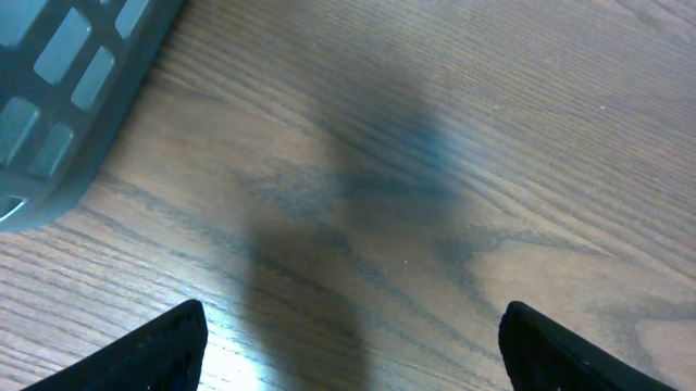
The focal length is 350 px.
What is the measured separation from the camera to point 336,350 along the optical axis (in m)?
0.180

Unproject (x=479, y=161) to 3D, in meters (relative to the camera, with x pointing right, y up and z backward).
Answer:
(0.079, 0.022, -0.215)

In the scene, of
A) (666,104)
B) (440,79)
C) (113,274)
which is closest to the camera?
(113,274)

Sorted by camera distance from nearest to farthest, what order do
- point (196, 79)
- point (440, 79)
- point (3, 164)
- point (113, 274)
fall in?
point (3, 164)
point (113, 274)
point (196, 79)
point (440, 79)

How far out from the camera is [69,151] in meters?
0.148

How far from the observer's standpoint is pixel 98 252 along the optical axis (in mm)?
172

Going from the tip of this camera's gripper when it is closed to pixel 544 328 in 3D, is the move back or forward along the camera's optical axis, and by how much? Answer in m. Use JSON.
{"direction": "back", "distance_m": 0.019}

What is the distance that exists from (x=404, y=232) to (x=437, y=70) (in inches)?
4.20

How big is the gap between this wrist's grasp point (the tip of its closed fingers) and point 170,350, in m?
0.043

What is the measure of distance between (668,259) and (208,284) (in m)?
0.278

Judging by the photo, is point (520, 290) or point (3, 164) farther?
point (520, 290)

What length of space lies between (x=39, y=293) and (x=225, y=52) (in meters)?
0.154

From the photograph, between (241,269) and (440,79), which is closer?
(241,269)

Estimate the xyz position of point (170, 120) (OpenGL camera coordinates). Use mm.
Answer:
(-98, 42, -190)

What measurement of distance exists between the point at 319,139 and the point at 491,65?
126 millimetres

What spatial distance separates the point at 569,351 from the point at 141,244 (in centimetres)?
18.2

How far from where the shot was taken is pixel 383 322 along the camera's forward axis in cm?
18.7

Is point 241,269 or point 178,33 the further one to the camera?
point 178,33

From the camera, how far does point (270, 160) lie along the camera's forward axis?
19.4cm

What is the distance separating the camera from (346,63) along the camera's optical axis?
21.4 centimetres

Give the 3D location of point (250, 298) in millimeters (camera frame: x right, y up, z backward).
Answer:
(-50, -52, -179)

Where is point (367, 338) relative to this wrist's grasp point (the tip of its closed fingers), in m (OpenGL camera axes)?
(0.010, -0.040, -0.088)

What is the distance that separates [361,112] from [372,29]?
0.057 m

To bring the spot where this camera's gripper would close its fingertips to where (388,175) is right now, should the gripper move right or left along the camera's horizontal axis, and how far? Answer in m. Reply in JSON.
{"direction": "right", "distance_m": 0.023}

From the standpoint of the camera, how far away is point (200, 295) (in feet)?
0.575

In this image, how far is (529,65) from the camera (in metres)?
0.235

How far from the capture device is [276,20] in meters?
0.212
